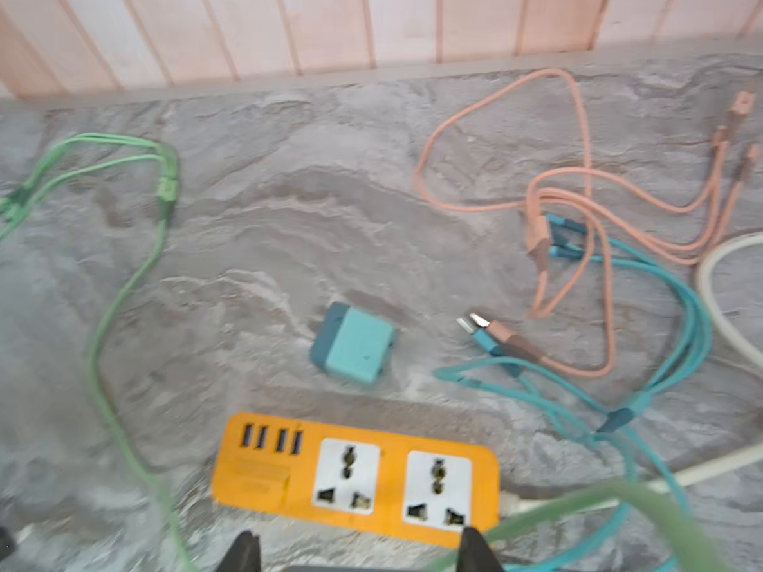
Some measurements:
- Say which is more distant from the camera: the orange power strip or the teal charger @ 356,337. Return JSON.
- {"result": "teal charger"}
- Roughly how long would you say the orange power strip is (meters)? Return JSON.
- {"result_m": 0.161}
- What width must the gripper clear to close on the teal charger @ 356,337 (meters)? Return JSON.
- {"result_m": 0.047}
